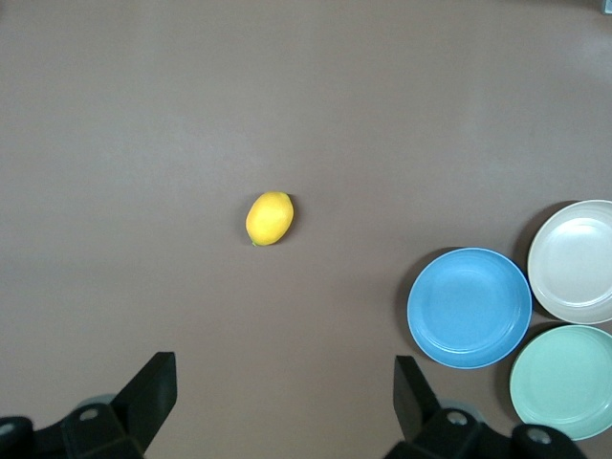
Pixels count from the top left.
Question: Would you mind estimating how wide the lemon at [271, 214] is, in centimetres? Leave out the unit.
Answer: 6.6

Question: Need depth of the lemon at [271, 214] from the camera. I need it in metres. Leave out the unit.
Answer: 0.528

